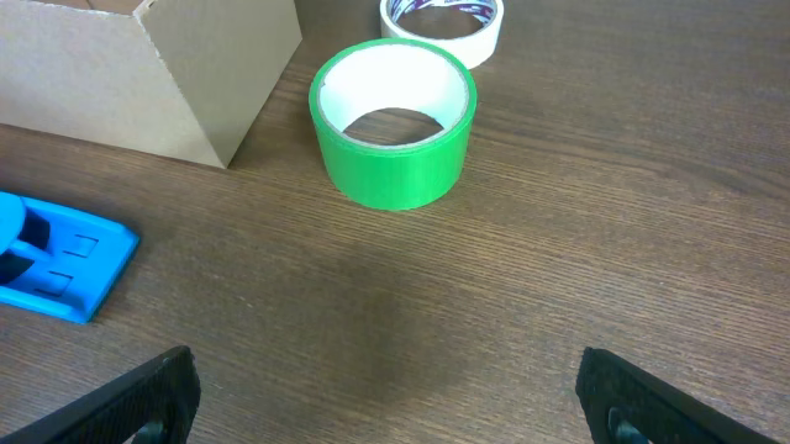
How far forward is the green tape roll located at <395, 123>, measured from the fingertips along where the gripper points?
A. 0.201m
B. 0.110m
A
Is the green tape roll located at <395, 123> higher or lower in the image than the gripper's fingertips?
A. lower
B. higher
B
